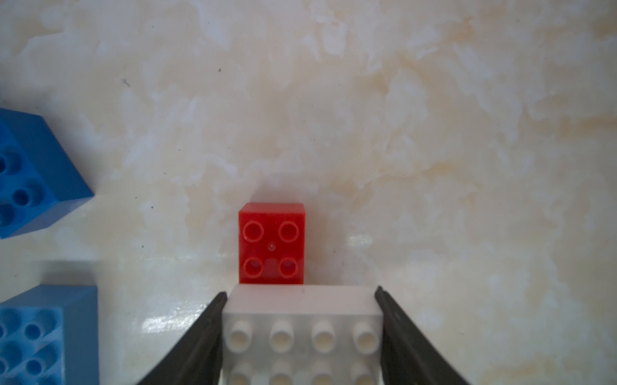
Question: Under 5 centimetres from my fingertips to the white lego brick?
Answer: Yes.

